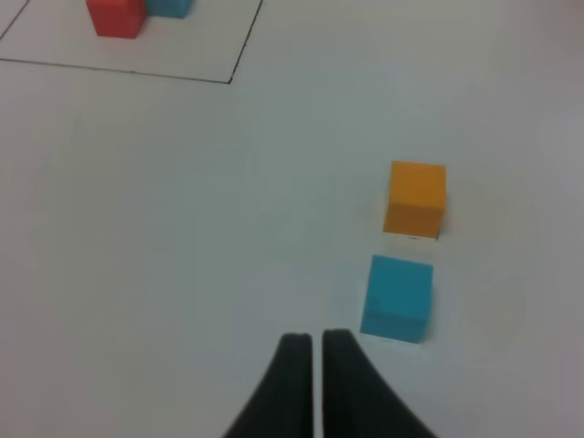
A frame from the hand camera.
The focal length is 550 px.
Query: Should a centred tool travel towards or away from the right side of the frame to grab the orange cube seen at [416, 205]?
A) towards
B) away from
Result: A) towards
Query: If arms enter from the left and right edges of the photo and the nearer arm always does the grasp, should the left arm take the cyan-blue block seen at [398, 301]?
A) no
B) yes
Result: A) no
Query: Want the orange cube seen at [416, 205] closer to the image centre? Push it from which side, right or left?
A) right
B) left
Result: A) right
